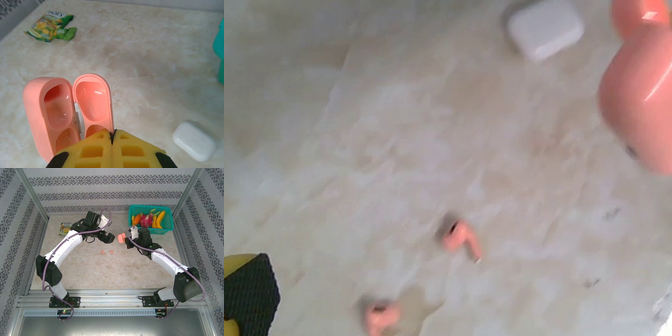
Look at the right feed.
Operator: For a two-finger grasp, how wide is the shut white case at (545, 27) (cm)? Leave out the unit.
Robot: 5.9
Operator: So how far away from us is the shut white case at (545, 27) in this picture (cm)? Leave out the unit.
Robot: 36.0
